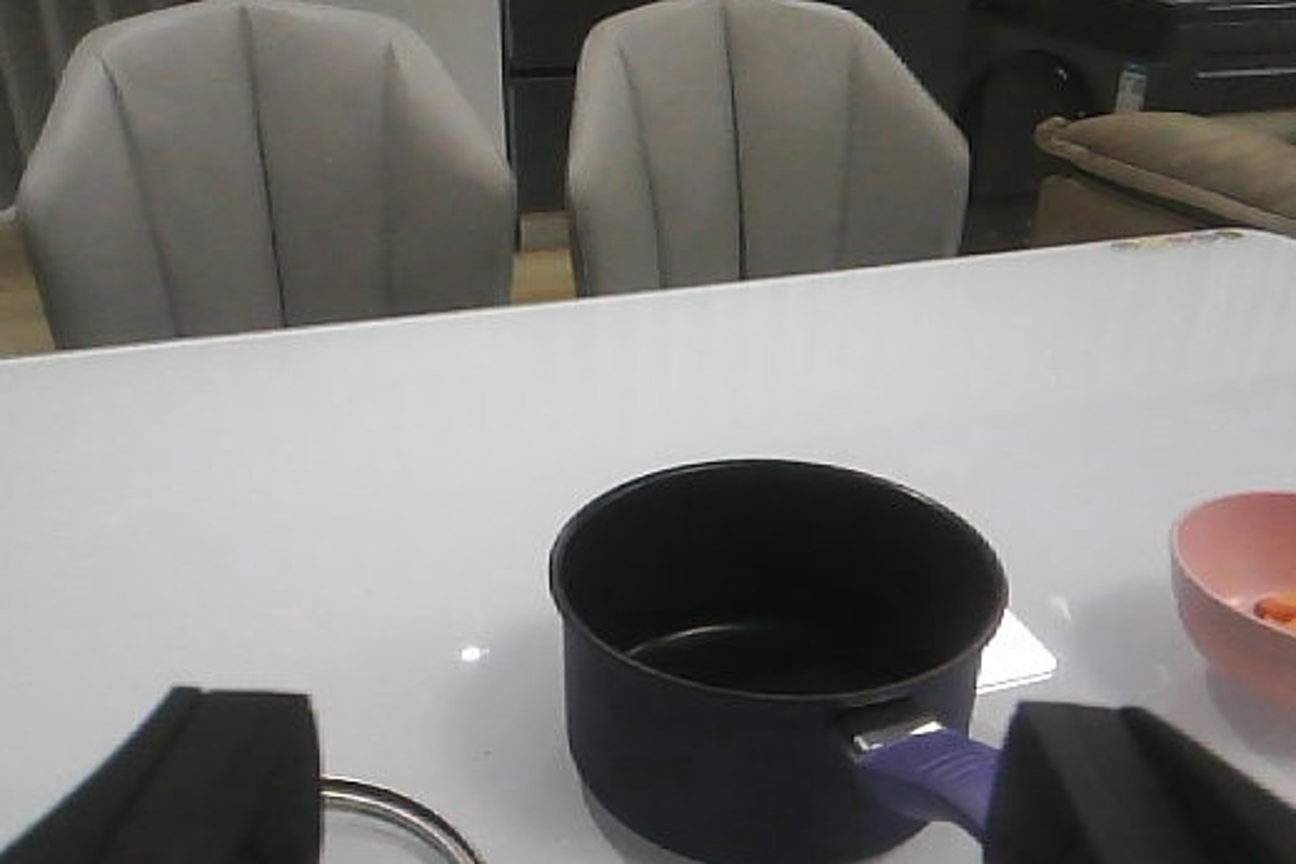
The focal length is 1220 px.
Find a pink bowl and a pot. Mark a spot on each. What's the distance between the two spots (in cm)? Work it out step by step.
Pink bowl: at (1247, 548), depth ≈ 56.9 cm
Pot: at (782, 623), depth ≈ 55.0 cm
Gap in the image plane ≈ 21.8 cm
Depth gap = 56.9 - 55.0 = 1.9 cm
Distance = sqrt(gap in the image plane^2 + depth gap^2) = sqrt(21.8^2 + 1.9^2) = 21.9 cm
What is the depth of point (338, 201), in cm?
131.8
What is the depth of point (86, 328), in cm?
120.5
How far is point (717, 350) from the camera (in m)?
0.874
